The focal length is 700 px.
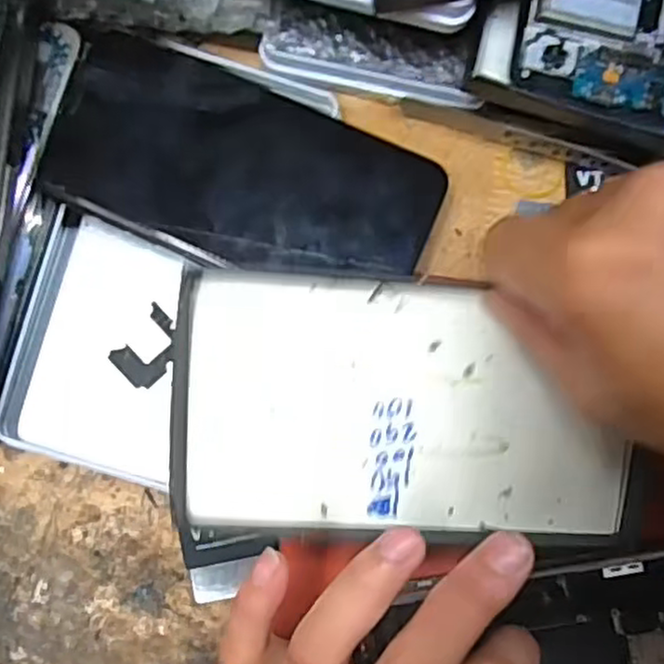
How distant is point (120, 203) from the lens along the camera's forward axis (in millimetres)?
284

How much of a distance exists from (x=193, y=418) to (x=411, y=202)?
0.409 ft

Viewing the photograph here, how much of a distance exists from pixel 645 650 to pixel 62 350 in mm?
326

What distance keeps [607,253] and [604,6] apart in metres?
0.137

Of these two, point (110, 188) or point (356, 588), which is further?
point (110, 188)

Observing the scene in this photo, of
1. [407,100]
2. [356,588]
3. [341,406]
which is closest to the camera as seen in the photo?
[356,588]

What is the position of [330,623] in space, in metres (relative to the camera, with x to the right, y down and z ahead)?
(-0.001, 0.091, 0.204)

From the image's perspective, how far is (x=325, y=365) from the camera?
28.4cm

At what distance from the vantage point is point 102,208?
285 mm

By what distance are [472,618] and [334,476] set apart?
0.321 ft

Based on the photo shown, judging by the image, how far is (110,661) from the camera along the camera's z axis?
0.279m

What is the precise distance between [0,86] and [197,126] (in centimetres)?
7.4

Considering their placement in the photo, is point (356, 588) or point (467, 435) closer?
point (356, 588)

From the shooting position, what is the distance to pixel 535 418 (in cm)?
29.3

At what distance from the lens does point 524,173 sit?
1.088 ft

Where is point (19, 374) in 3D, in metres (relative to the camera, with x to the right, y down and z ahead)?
(-0.132, 0.020, 0.292)

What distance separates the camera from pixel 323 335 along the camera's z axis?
0.283 metres

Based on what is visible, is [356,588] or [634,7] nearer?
[356,588]

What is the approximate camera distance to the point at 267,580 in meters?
0.215

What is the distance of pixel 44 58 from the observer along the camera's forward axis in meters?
0.305

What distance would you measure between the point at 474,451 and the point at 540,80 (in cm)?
14.6

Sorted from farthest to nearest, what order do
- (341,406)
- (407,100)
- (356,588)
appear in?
(407,100) → (341,406) → (356,588)

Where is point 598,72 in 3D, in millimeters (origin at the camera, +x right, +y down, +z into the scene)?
(101, -95, 288)
